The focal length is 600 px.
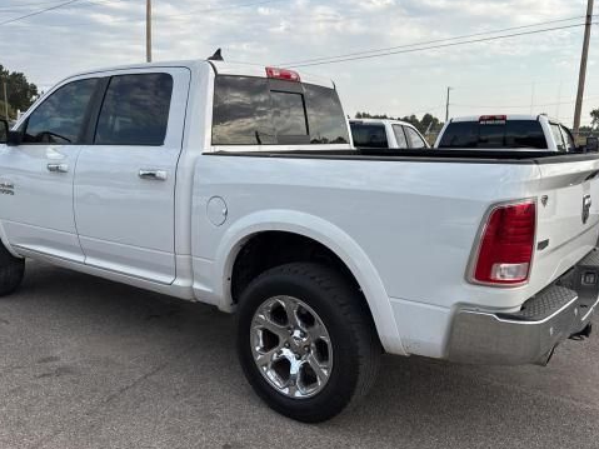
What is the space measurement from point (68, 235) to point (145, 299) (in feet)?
4.04

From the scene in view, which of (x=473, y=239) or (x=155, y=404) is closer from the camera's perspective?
(x=473, y=239)

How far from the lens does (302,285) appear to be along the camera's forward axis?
3.07m

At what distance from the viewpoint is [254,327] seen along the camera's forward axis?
3.37 metres

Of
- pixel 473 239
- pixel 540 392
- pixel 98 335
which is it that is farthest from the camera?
pixel 98 335

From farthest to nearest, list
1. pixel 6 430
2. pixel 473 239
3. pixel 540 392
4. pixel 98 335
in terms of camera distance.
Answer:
pixel 98 335 > pixel 540 392 > pixel 6 430 > pixel 473 239

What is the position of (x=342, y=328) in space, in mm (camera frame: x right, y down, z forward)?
(209, 512, 2951)

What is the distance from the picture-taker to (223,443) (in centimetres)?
299

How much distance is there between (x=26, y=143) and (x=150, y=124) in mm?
1456

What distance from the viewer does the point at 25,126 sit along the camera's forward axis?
4.78m

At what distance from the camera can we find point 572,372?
3.95m

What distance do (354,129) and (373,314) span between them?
8368 mm

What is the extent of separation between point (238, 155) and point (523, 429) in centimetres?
216

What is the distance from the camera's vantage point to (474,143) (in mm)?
9193

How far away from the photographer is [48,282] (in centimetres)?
595

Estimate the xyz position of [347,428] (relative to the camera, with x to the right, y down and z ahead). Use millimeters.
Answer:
(252, 1084, 3173)

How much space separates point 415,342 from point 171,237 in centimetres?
166

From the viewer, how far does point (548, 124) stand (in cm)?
904

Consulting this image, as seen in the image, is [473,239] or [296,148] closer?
[473,239]

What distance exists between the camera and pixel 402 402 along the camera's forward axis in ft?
11.5

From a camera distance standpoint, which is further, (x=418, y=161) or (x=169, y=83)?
(x=169, y=83)

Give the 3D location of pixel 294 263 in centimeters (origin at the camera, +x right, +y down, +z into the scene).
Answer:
(-3, 21, 329)

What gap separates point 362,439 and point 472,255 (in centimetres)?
118
